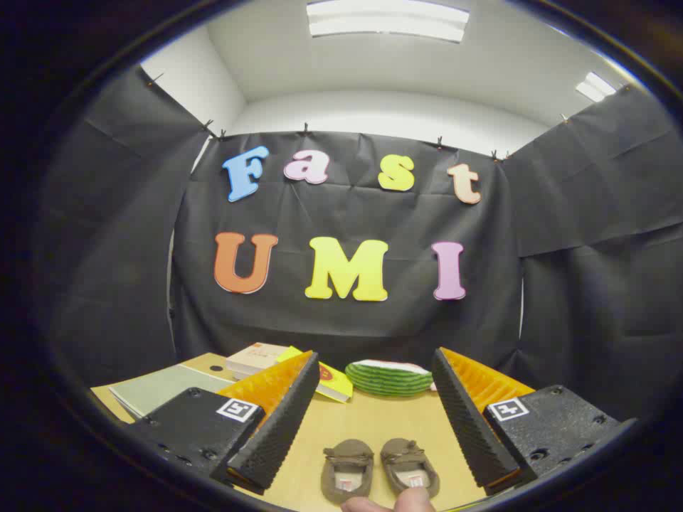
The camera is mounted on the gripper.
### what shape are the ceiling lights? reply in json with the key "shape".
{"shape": "rectangular"}

### Between the spot at [332, 382] and the green striped round cushion at [388, 377], what's the distance, in centimeters? Leave out the unit.
17.2

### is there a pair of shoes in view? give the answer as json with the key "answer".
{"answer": "yes"}

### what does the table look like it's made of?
it looks like it's made of light-coloured wood.

### Is the table at [368, 427] farther from the camera than the spot at [332, 382], or is it the other way around?
spot at [332, 382]

### How far does the green striped round cushion at [388, 377] lie from the point of view of this shot, in centimeters? Leave out the unit.
60.5

